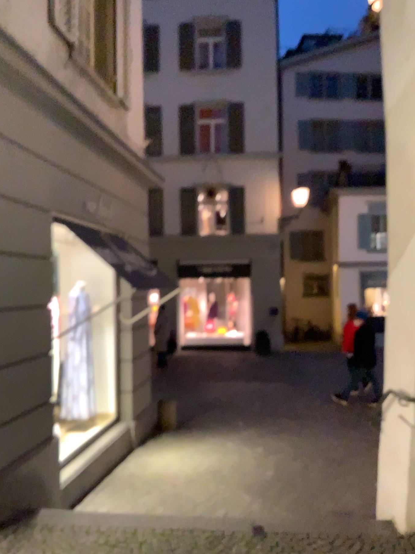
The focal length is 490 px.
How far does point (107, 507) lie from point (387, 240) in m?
3.55

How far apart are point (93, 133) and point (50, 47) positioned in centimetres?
86

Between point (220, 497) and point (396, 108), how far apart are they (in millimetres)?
3800

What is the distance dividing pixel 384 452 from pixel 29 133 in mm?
3545

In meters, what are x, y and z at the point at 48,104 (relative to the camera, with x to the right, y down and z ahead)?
(-1.32, -1.43, 4.08)

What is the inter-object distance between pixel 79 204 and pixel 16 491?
8.58 ft

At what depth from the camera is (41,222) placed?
162 inches

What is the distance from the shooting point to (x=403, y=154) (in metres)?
3.41

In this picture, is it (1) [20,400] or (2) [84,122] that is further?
(2) [84,122]

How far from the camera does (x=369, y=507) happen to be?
156 inches

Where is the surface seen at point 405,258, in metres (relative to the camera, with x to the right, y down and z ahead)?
(1.36, -0.12, 3.35)

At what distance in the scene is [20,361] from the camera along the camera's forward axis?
3727 millimetres

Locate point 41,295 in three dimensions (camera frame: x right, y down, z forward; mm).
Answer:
(-1369, 151, 4053)

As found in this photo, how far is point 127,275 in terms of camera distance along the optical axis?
4764mm

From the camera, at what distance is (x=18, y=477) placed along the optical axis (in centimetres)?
371

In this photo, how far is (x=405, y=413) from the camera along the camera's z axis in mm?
3150

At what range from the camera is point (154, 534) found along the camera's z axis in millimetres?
3288

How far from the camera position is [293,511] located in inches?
175

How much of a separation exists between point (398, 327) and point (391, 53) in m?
2.01
